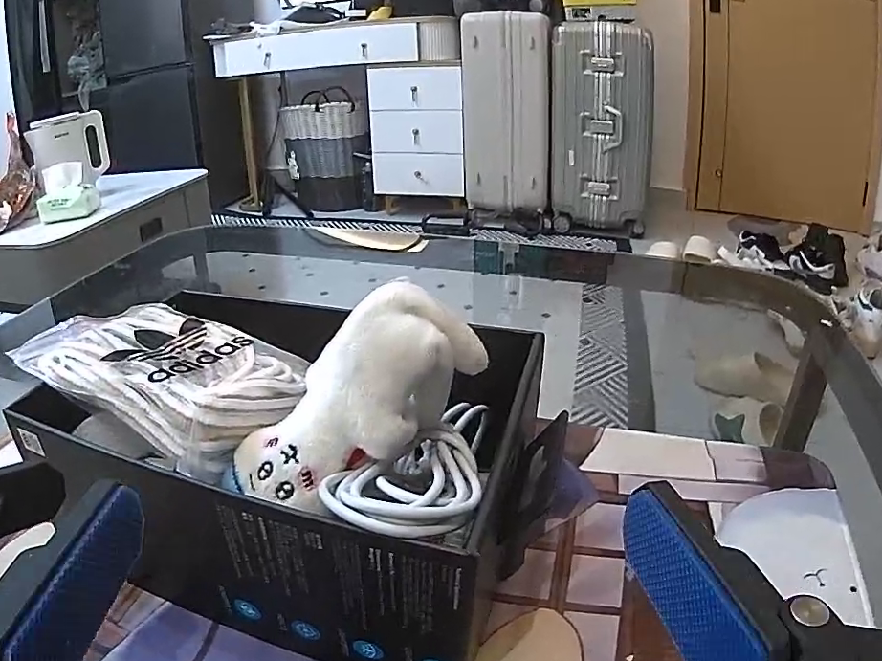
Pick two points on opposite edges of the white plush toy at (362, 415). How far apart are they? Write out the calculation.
Physical size ≈ 3.8 cm
Endpoints: (308, 370), (405, 451)
Size in the image = √((405 - 308)² + (451 - 370)²) = 126 px
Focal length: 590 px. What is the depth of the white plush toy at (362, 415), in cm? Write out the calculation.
Distance from the camera = focal length × physical size / size in the image = 590 × 3.8 / 126 = 17.8 cm
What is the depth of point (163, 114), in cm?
227.1
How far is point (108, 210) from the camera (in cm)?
118.3
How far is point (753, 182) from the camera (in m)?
2.08
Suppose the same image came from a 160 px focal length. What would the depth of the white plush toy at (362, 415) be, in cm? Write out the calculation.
Distance from the camera = focal length × physical size / size in the image = 160 × 3.8 / 126 = 4.8 cm
